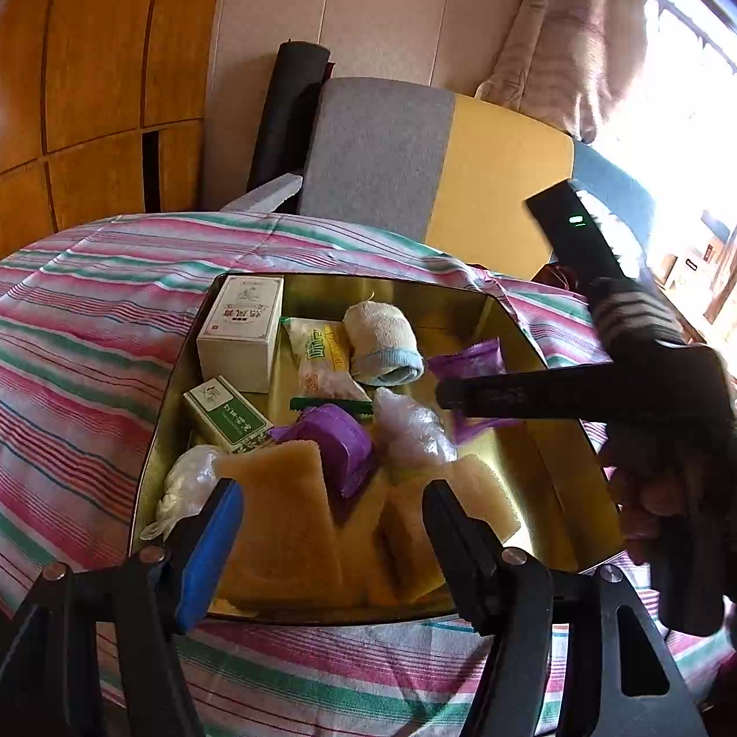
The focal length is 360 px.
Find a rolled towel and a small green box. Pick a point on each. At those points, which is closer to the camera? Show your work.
Rolled towel: pixel (383, 345), depth ≈ 27.0 cm
Small green box: pixel (230, 414), depth ≈ 21.0 cm
Comparison: 21.0 < 27.0
Answer: small green box
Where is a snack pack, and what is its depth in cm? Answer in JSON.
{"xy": [322, 356], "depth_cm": 26.4}
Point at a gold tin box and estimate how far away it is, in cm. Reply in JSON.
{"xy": [448, 292], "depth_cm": 32.9}
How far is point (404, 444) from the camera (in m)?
0.211
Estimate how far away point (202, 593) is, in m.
0.075
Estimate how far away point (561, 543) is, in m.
0.199
